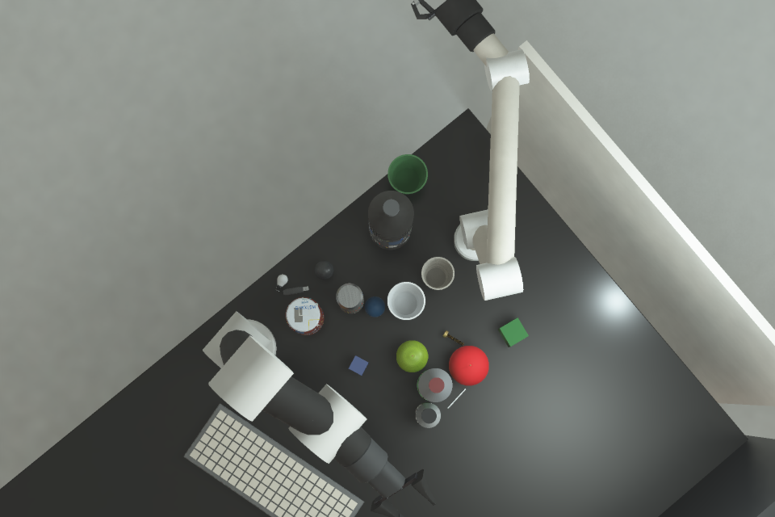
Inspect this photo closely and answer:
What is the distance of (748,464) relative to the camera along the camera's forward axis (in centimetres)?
231.8

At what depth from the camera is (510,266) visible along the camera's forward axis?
2198 millimetres

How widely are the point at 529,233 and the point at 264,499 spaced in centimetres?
77.4

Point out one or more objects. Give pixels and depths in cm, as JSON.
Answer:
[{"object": "cup", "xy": [406, 300], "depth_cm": 250.9}, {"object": "ball", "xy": [374, 306], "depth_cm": 246.9}]

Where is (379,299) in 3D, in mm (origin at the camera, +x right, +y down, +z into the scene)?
(-16, 84, 2480)

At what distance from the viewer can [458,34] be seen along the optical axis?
7.582 feet

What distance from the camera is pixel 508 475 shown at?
97.49 inches

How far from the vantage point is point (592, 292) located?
2.516 metres

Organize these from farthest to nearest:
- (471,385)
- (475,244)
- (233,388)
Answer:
1. (471,385)
2. (475,244)
3. (233,388)

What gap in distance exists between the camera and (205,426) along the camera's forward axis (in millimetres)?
2471

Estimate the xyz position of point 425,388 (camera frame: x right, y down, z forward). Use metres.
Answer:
(0.073, 0.253, 2.359)

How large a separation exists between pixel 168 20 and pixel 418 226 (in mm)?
1196

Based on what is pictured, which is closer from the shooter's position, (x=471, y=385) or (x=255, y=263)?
(x=471, y=385)

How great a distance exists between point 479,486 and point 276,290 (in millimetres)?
580

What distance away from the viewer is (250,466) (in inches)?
96.84

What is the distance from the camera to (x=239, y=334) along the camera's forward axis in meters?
2.189

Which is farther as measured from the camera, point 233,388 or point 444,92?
point 444,92

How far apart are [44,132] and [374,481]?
169.5cm
